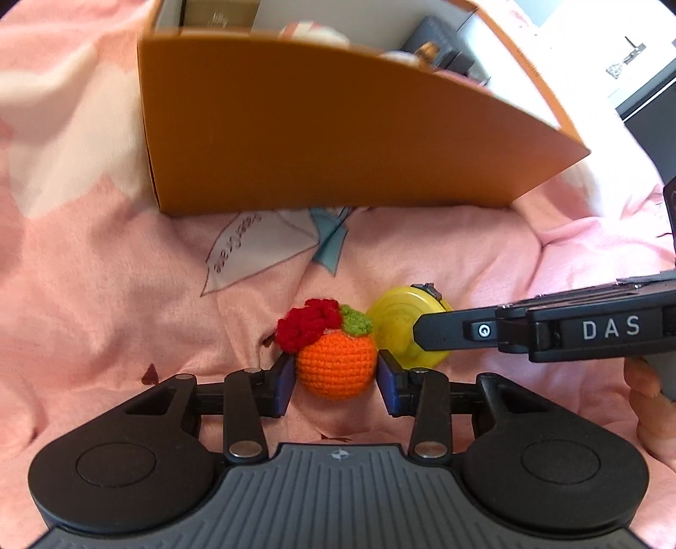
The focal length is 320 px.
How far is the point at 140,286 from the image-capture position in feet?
0.367

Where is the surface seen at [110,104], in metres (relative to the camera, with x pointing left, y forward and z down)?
(0.125, 0.118, -0.097)

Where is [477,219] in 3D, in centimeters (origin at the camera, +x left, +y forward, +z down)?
(-11.3, 23.7, -5.1)

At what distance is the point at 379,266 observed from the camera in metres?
0.195

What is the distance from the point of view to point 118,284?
0.339 ft

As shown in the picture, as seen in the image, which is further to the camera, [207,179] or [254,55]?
[207,179]

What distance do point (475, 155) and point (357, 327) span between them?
0.126 metres

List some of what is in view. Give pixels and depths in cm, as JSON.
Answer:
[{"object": "pink bedsheet", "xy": [126, 296], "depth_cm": 10.5}, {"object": "crocheted orange", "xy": [337, 366], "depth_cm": 13.1}]

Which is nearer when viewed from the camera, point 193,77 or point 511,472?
point 511,472

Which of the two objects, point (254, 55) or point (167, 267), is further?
point (167, 267)

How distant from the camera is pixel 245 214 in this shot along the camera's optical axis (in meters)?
0.175

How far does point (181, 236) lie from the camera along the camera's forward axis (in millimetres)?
152

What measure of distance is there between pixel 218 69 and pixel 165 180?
0.215 feet

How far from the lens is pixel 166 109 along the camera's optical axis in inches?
3.40

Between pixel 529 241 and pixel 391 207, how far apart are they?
0.461ft

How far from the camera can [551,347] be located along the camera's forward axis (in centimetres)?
8.4

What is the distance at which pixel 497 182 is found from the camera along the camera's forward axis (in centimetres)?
21.1

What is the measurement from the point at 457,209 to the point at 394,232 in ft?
0.228
